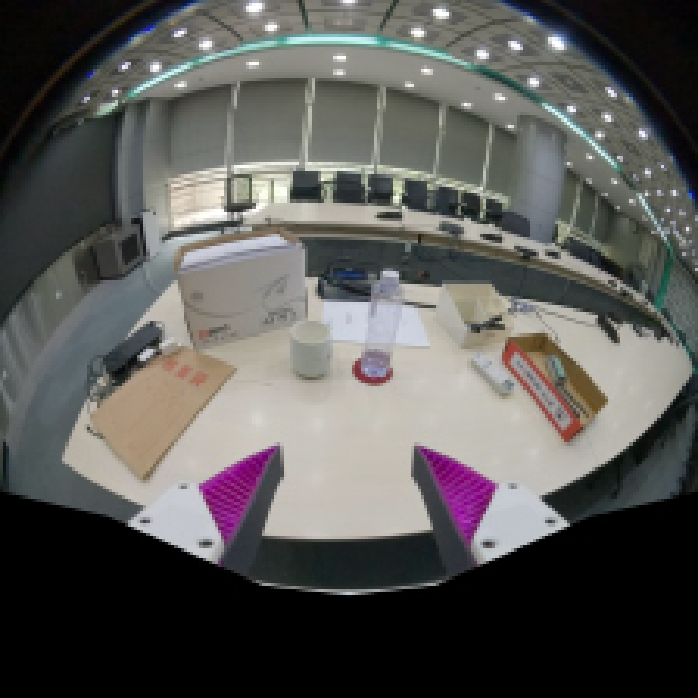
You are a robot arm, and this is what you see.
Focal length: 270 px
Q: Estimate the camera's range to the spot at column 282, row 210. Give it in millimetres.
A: 2071 mm
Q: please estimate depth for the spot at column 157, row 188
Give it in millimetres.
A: 3126 mm
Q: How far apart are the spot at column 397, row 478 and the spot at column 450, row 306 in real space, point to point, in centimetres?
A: 51.2 cm
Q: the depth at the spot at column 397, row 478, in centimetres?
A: 42.0 cm
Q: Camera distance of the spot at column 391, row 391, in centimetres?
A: 57.8 cm
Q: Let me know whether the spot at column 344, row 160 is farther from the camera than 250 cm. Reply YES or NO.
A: YES
